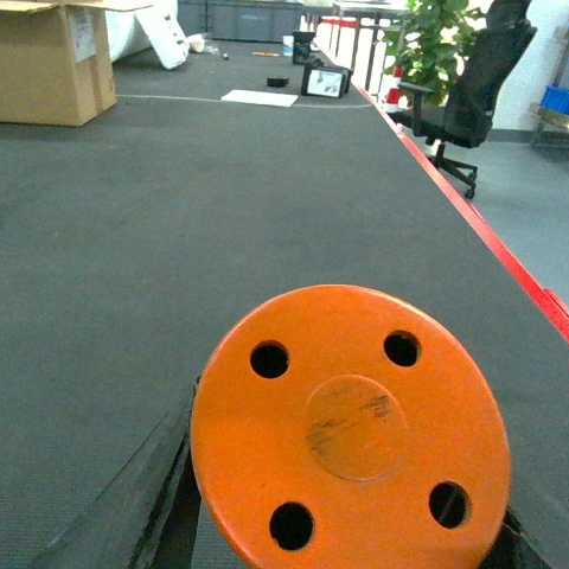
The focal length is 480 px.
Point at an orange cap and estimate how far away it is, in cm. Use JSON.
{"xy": [351, 430], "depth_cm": 6.9}
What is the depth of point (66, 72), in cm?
104.2
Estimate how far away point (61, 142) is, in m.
1.006
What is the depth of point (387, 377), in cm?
7.0
